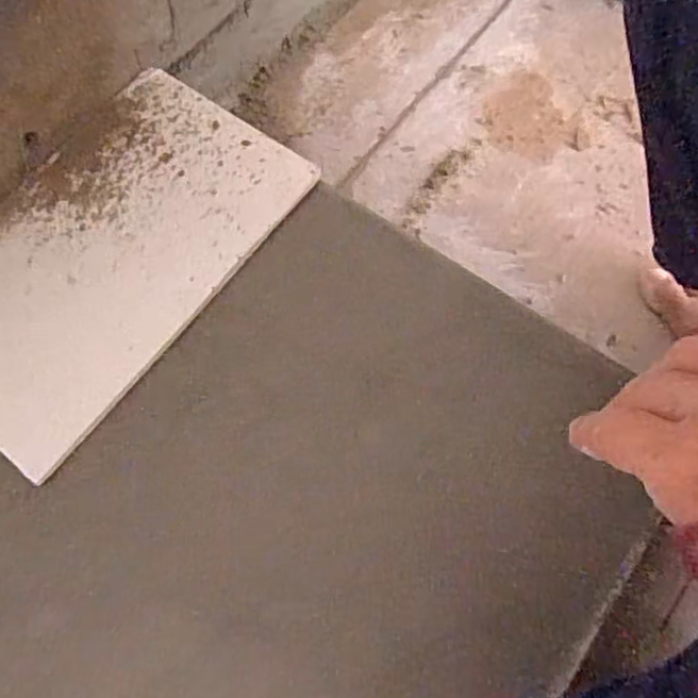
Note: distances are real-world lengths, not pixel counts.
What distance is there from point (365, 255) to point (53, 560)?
12.87 inches

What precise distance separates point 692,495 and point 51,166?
534 millimetres

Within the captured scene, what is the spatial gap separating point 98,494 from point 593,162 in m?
0.577

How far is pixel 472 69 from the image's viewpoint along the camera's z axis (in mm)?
729

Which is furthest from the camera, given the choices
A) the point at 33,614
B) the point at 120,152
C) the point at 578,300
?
the point at 578,300

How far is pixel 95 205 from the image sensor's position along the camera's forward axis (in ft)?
1.707

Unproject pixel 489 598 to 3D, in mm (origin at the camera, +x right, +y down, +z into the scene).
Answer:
(92, 165, 444)

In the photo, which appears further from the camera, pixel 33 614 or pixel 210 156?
pixel 210 156

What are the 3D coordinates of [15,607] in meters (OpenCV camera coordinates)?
(-0.227, 0.174, 0.427)

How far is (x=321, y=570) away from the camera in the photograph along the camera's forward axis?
1.515 ft

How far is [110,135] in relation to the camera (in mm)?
539

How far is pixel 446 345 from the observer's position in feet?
1.691

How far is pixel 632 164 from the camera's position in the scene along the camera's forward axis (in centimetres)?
68.2

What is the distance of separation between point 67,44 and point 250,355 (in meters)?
0.294

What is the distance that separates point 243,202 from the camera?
53.4 cm

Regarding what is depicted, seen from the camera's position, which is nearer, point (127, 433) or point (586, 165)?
point (127, 433)

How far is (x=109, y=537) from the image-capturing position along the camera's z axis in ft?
1.492

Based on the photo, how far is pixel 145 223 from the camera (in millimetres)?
519

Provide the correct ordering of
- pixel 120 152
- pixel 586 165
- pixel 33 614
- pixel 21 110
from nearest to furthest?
pixel 33 614
pixel 21 110
pixel 120 152
pixel 586 165

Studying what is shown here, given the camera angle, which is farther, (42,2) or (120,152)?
(120,152)

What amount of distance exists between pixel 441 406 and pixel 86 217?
32.9 cm

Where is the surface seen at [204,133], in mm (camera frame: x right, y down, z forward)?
(-129, -193, 552)

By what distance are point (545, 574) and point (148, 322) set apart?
0.337 metres
